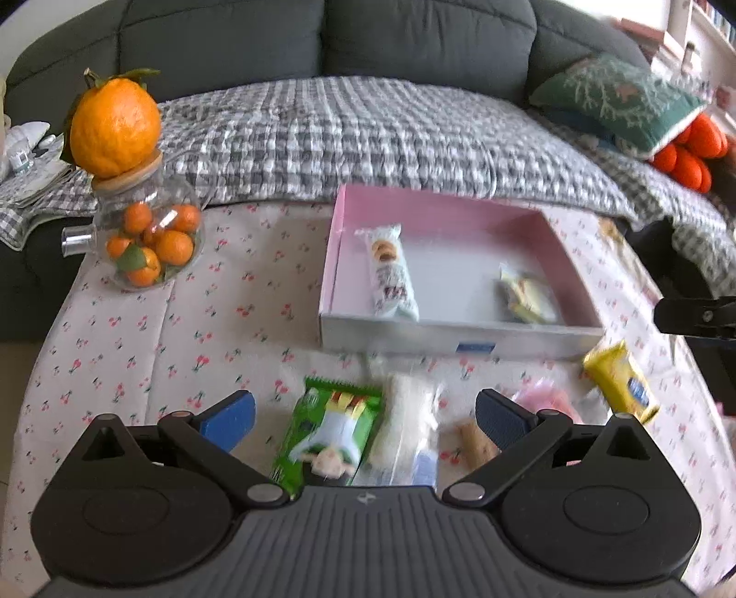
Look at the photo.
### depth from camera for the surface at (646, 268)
By my estimate, the surface at (646, 268) is 0.537 meters from the camera.

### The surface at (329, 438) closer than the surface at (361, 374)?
yes

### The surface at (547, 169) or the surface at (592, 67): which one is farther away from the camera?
For the surface at (547, 169) versus the surface at (592, 67), the deeper object is the surface at (592, 67).

